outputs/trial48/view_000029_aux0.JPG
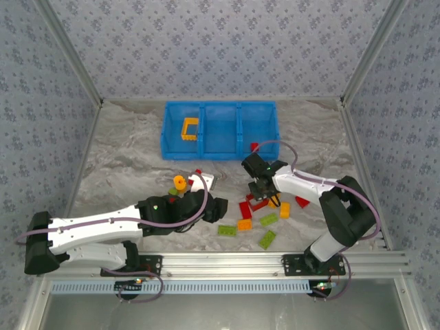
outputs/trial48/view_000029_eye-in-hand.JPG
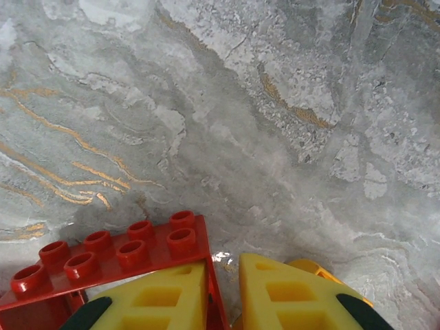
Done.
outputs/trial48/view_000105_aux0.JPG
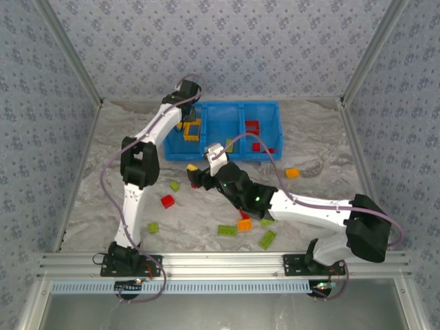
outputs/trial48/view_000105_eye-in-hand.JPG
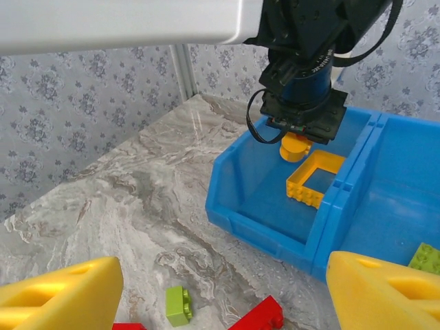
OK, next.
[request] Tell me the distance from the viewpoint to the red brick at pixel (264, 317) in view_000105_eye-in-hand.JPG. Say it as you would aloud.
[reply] Twenty-seven centimetres
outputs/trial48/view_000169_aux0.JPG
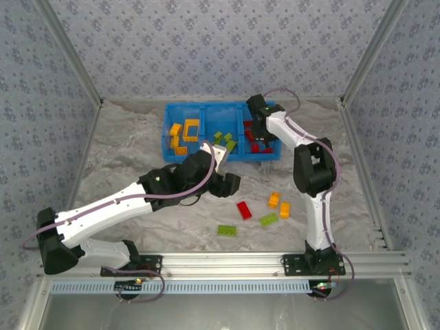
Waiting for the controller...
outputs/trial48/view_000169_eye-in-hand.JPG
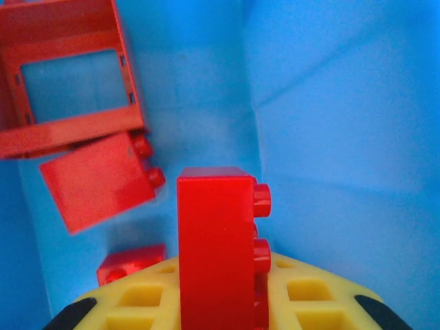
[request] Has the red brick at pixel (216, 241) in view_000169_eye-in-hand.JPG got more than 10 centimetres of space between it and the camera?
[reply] No
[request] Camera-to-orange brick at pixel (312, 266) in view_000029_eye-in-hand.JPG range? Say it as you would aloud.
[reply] Eleven centimetres
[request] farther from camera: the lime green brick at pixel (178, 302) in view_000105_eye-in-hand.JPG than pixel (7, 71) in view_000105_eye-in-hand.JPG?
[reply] No
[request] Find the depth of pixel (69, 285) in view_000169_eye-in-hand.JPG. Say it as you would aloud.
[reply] Fourteen centimetres
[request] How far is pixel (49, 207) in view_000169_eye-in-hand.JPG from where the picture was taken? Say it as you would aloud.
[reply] Fourteen centimetres
